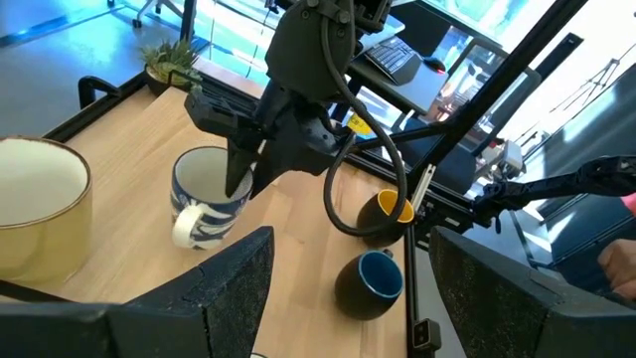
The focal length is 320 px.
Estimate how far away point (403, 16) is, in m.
3.095
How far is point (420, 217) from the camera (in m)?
0.985
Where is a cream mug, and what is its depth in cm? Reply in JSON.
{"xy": [45, 174], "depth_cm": 25.5}
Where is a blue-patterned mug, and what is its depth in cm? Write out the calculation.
Location: (206, 212)
Endpoints: (171, 195), (247, 200)
Size in pixels = √((247 - 171)² + (200 - 195)²) = 76 px
Actual size ≈ 7.8 cm
Depth = focal length × actual size / size in pixels = 320 × 7.8 / 76 = 32.8 cm
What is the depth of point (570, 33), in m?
2.662
